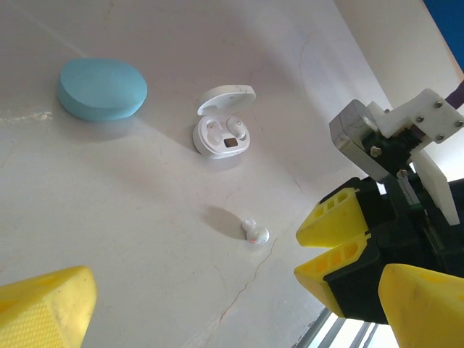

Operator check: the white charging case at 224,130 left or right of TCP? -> left
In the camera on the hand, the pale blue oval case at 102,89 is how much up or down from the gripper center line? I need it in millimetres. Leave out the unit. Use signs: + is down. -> -40
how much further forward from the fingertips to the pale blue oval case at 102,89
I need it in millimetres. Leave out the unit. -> 131
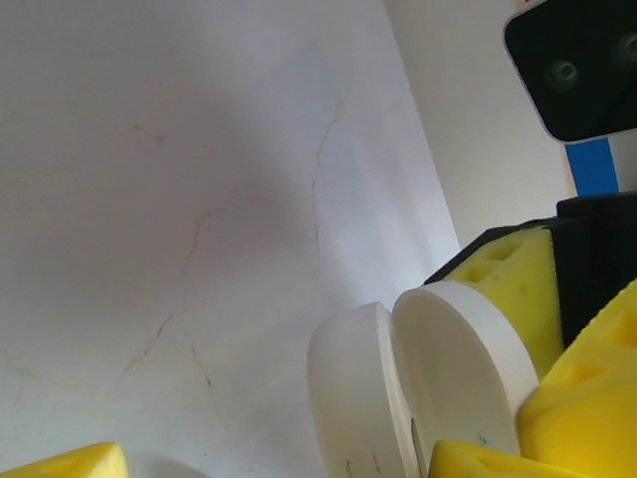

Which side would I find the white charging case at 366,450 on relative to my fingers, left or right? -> right
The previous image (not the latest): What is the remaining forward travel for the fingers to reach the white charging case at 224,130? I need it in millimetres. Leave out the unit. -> 185
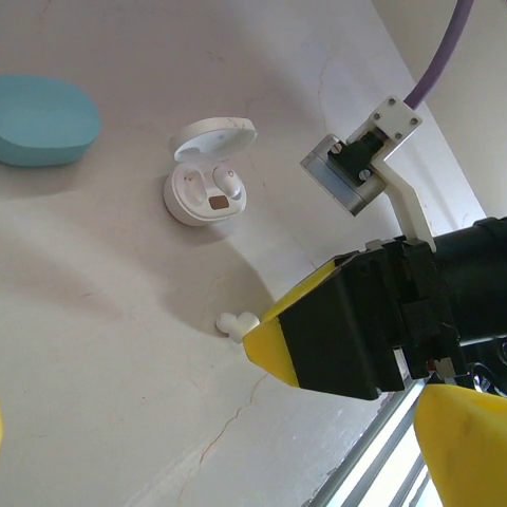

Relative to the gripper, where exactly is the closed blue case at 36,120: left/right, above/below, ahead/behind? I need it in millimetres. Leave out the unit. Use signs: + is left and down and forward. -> 80, -44, 133
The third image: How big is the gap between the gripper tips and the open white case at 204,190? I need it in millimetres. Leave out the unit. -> 178
